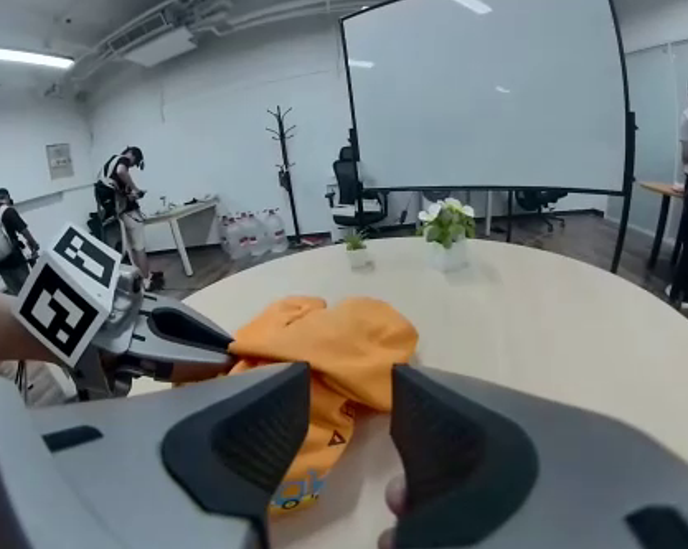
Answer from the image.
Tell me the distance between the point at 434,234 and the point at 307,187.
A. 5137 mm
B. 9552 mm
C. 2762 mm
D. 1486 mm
C.
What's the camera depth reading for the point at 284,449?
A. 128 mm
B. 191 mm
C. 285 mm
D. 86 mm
D.
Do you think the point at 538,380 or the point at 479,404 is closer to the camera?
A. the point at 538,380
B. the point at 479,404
B.
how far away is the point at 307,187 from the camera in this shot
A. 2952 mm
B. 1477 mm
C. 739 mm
A.
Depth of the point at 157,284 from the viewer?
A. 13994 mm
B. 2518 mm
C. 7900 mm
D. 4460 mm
B.
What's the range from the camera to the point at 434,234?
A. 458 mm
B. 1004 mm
A.
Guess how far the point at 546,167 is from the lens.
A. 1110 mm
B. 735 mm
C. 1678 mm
B.
